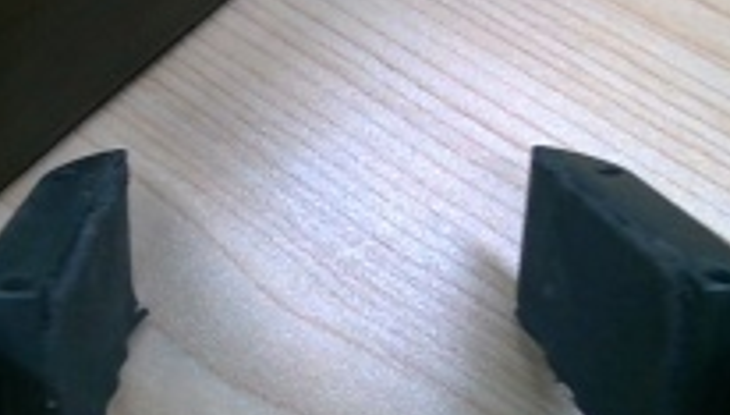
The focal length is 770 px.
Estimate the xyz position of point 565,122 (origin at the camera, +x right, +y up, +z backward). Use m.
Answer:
(0.031, 0.014, -0.127)

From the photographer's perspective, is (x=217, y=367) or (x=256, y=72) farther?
(x=256, y=72)

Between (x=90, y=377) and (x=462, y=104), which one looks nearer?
(x=90, y=377)

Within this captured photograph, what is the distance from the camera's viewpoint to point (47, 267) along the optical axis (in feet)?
0.213

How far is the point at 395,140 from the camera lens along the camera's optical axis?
0.122 m

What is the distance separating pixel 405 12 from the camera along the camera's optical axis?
0.134m

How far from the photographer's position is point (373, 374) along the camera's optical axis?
0.343ft

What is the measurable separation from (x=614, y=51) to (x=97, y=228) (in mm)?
96

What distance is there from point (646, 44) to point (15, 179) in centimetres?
10.6

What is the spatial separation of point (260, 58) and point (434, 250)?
0.141 ft

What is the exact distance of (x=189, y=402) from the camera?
100 millimetres

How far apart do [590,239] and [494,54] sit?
59mm

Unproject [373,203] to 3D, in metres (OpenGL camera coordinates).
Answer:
(0.001, 0.001, -0.116)

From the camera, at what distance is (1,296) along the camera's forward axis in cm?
6.0

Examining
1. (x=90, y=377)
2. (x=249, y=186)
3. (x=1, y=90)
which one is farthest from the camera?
(x=249, y=186)

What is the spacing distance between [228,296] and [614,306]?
52 mm

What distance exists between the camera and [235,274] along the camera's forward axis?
0.356 ft

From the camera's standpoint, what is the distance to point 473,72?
130 mm

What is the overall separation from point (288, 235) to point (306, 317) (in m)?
0.012

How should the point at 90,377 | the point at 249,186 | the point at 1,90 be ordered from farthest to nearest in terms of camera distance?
the point at 249,186 → the point at 1,90 → the point at 90,377

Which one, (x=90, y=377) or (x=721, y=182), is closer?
(x=90, y=377)

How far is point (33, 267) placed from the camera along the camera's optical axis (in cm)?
6.5

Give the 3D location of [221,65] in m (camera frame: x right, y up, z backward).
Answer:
(-0.024, 0.023, -0.125)
